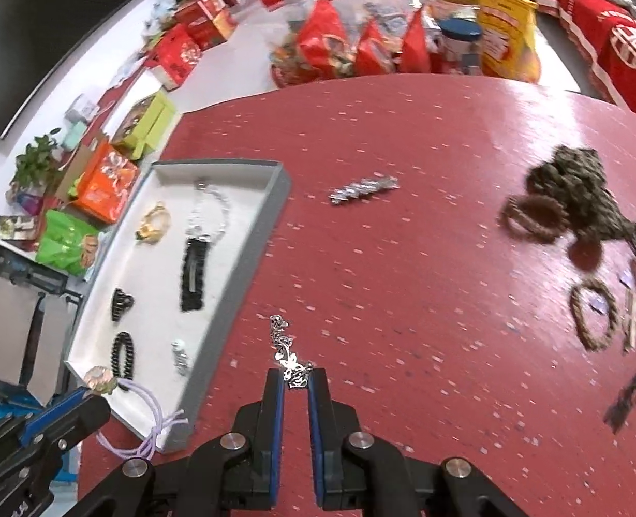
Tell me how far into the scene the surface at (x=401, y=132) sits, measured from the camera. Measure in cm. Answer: approx. 31.6 cm
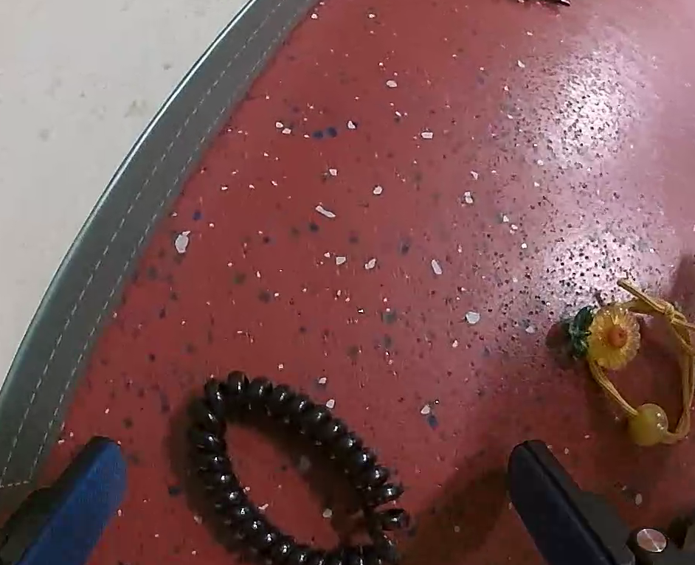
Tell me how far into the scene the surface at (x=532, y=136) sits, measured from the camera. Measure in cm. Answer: approx. 15.0 cm
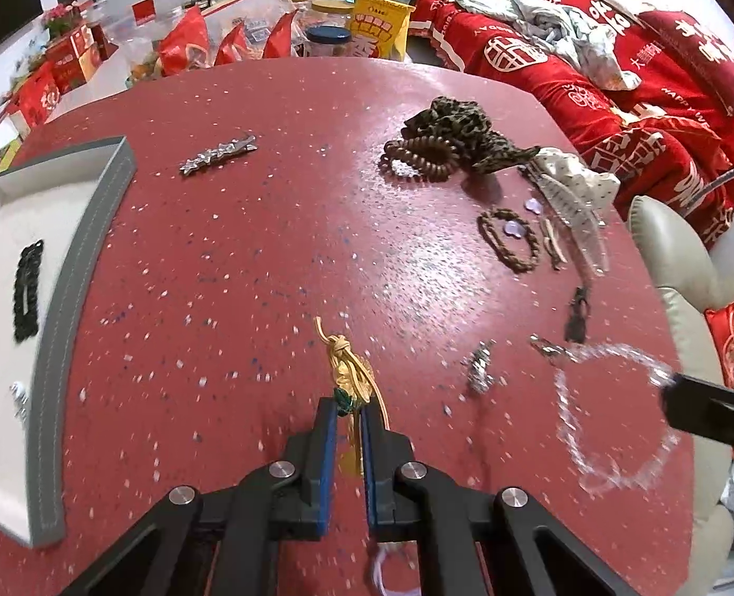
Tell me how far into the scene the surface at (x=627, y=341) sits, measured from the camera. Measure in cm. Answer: approx. 22.7 cm
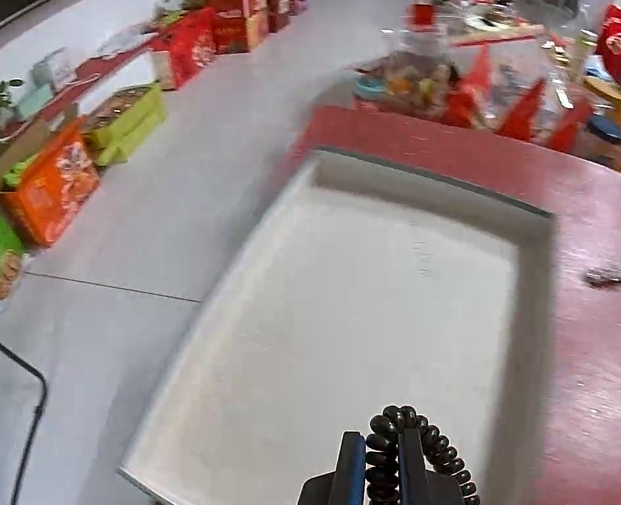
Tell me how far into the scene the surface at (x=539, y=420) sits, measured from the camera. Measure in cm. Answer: approx. 17.7 cm
